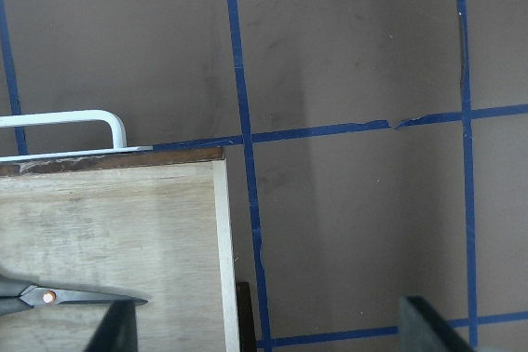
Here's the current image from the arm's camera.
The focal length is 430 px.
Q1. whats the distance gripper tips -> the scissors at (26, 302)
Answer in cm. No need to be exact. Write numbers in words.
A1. Twenty-seven centimetres.

